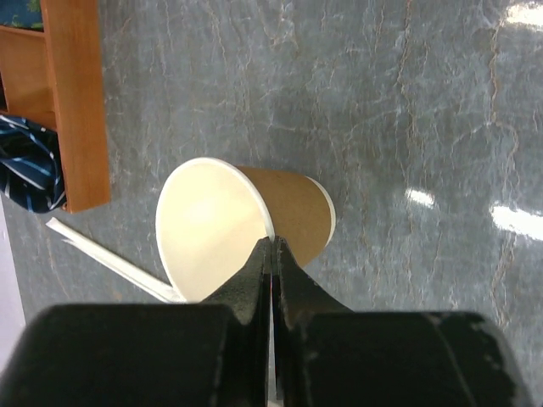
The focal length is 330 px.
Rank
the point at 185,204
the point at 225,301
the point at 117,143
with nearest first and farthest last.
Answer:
the point at 225,301
the point at 185,204
the point at 117,143

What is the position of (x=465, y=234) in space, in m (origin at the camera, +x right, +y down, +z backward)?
(0.127, 0.020, -0.222)

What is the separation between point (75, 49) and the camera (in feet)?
1.01

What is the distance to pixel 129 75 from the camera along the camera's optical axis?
12.61 inches

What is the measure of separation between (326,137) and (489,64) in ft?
0.35

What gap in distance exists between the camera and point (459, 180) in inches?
8.43

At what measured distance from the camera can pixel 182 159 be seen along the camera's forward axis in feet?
1.05

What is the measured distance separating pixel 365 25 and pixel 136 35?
210mm

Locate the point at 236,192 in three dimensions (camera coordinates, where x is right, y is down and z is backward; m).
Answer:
(-0.025, -0.007, -0.208)

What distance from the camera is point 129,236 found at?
1.300 feet

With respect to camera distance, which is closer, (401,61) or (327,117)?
(401,61)

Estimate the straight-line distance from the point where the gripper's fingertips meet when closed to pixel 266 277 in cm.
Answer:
5.1

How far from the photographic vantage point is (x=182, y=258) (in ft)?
0.67

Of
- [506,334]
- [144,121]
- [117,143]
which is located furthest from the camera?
[117,143]

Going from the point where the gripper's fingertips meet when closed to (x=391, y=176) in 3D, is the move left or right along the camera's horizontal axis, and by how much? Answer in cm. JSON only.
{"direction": "right", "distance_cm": 8.3}

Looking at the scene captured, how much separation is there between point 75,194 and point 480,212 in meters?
0.37

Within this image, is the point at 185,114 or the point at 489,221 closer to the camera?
the point at 489,221

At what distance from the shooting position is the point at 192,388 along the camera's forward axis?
0.03m

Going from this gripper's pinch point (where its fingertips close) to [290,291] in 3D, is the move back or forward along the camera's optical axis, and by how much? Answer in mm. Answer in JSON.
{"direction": "back", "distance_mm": 62}

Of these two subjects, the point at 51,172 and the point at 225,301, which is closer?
the point at 225,301

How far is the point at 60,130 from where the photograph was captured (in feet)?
1.04

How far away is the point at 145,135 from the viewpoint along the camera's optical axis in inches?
13.15

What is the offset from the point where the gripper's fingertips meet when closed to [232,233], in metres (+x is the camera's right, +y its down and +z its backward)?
(-0.027, 0.000, -0.067)

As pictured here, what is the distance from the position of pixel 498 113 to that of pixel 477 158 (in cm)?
2.8

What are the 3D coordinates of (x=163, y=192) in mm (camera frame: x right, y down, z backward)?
(-65, -7, -191)

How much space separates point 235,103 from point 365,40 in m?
0.11
